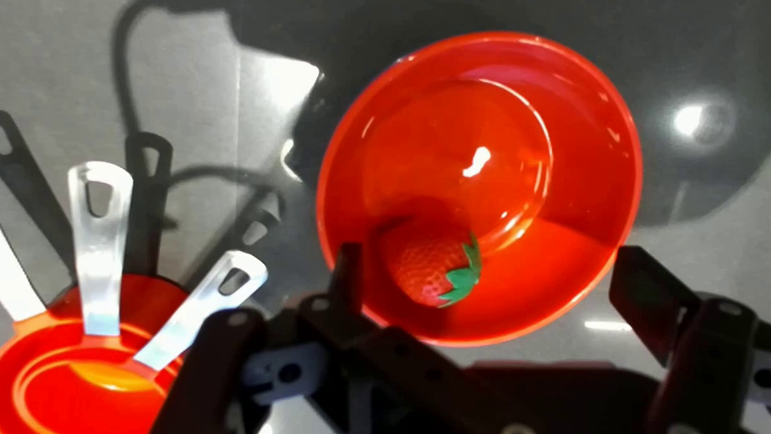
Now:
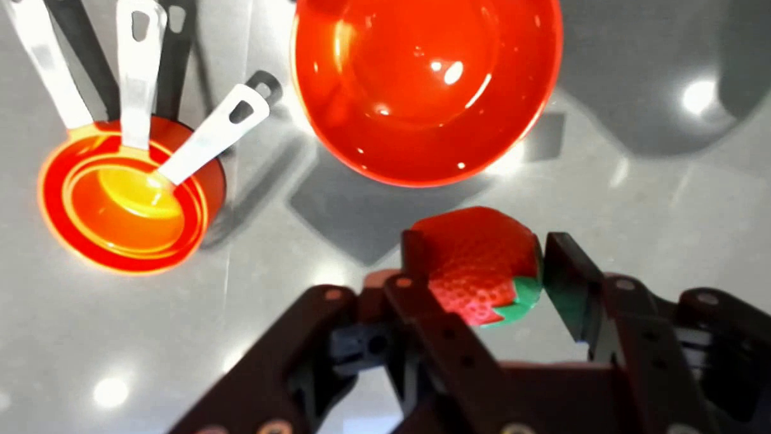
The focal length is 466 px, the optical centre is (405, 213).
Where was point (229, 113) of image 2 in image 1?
[218, 285]
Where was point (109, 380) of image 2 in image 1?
out of view
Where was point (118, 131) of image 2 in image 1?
[79, 319]
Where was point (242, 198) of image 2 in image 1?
hidden
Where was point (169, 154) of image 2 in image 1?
[147, 337]
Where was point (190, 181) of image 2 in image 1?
[174, 361]
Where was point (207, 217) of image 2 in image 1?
hidden
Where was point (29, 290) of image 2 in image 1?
out of view
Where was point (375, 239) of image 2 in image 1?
hidden
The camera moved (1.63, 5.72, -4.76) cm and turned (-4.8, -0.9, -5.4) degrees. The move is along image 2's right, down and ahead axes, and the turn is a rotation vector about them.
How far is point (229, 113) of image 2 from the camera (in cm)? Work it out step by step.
In image 1: (218, 285)
Lens distortion: small
Without the rotation = (218, 285) rotated by (4.8, 0.9, 5.4) degrees = (224, 228)
Disparity in y = 228 - 113 = 115 px
Pixels from centre = 228 - 213 = 15 px
Depth = (focal length · move down - pixels from centre · move ahead) / disparity = (466 · 5.72 - 15 · (-4.76)) / 115 = (2665.52 - (-71.4)) / 115 = 2736.92 / 115 = 23.8 cm
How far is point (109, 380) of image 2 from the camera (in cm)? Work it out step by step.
In image 1: out of view, so can't triangulate
Estimated depth ≈ 37.0 cm
